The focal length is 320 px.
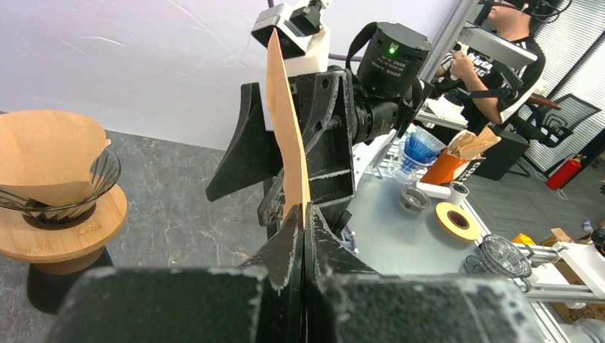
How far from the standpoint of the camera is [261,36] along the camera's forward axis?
0.280 m

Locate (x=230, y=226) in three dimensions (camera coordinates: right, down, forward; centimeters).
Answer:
(-12.9, 9.8, 56.9)

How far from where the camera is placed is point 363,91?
315 mm

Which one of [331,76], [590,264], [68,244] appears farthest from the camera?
[590,264]

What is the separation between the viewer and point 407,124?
0.375 meters

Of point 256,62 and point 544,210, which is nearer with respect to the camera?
point 256,62

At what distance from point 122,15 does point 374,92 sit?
521 mm

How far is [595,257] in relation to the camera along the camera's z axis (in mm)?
753

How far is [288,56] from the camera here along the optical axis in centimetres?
28.5

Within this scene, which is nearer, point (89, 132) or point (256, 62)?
point (89, 132)

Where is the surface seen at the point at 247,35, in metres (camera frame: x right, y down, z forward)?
(-0.110, -0.271, 0.633)

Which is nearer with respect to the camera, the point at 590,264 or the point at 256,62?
the point at 256,62

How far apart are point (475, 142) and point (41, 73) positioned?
3.166 feet

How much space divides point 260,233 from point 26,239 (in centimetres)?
34.1

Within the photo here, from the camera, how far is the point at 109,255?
0.459 m

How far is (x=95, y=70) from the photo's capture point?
629 millimetres

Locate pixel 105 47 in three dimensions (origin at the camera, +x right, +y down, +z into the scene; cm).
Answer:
(-37.5, -23.7, 60.6)

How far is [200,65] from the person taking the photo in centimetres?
65.7

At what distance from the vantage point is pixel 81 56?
61.0cm

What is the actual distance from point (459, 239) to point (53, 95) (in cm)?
94.5

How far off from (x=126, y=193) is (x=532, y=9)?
3.195ft

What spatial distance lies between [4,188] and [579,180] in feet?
15.995

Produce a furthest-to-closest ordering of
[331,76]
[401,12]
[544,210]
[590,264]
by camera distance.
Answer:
[544,210] > [590,264] > [401,12] > [331,76]
